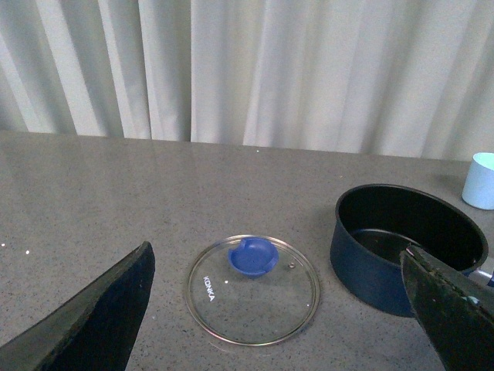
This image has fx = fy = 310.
The lateral move that lines the hand up with the pot handle is 0.25 m right.
The approach depth from the fingertips to the pot handle is about 0.16 m.
In the tool frame, the up-or-down offset from the tool line to the pot handle is 0.17 m down.
